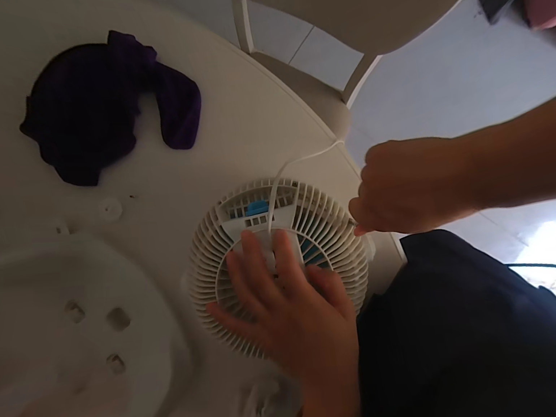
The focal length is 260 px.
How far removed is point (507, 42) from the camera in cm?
109.0

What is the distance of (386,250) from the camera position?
0.374m

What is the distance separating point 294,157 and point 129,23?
64.2 centimetres

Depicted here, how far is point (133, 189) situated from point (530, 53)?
1.591m

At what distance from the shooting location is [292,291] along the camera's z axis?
22.1 centimetres

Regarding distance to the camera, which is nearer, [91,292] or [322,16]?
[91,292]

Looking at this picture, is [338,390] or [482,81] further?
[482,81]

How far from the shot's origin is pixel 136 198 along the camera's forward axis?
0.379 metres

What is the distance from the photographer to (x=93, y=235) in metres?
0.385

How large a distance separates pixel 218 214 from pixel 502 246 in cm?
131.9

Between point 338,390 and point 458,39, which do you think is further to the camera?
point 458,39

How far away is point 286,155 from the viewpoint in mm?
406

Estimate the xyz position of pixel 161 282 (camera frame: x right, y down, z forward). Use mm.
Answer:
(-179, 114, 392)

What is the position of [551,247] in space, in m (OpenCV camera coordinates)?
(1.816, 0.261, 1.702)

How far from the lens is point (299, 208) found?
0.264 metres

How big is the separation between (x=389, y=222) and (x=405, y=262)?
209mm

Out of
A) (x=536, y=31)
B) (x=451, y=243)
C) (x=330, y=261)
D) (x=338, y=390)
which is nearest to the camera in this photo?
(x=338, y=390)

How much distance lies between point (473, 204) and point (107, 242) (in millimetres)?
449

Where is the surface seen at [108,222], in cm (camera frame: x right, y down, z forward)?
(-25.1, 2.1, 37.9)

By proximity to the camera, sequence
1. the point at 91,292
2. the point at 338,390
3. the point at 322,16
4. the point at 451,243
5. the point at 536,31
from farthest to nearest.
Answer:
1. the point at 536,31
2. the point at 322,16
3. the point at 451,243
4. the point at 91,292
5. the point at 338,390

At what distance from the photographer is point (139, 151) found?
378 millimetres

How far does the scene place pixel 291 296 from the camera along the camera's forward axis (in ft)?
0.727

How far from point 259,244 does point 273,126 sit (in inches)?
8.88
